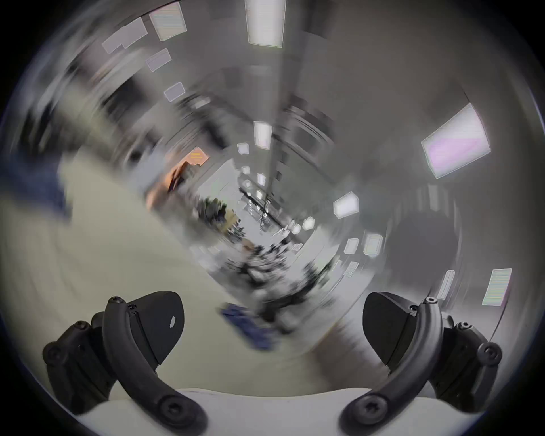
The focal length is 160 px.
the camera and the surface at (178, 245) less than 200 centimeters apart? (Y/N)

Y

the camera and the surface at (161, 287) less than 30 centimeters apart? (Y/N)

N

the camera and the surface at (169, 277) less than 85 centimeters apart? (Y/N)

Y

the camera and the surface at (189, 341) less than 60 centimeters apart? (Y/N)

Y

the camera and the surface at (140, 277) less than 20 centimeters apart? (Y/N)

N

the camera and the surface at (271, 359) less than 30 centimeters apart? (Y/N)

N

